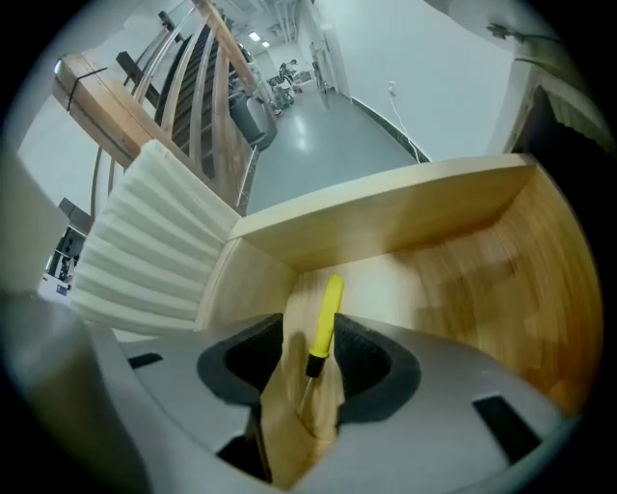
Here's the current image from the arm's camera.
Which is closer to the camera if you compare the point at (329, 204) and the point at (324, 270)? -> The point at (329, 204)
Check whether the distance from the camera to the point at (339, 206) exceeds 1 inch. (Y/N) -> Y
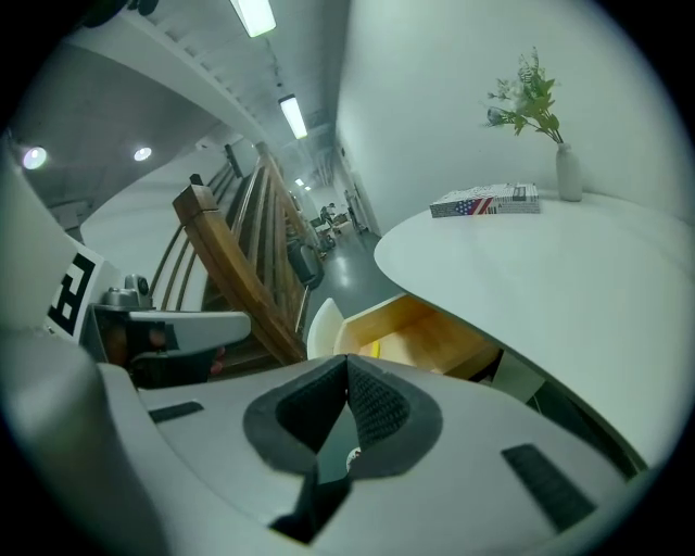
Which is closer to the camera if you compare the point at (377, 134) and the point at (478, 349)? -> The point at (478, 349)
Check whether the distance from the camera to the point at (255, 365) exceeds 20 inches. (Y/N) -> Y
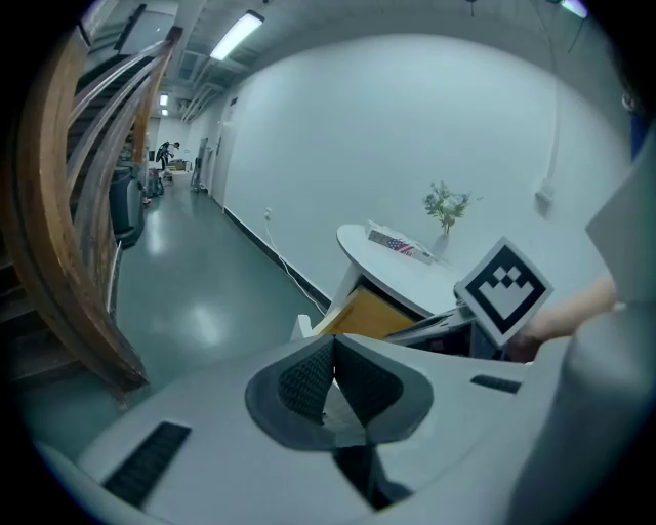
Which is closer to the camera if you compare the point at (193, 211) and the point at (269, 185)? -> The point at (269, 185)
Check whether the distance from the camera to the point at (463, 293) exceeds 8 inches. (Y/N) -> N
